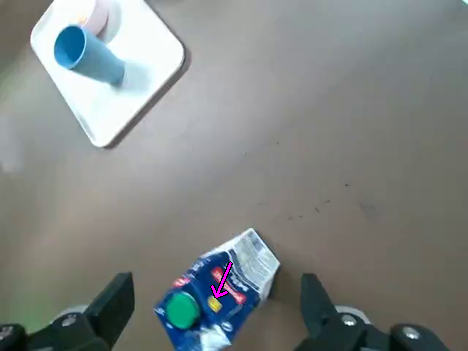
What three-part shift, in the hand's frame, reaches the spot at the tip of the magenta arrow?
Move 10 millimeters to the left, 78 millimeters down and 115 millimeters forward.

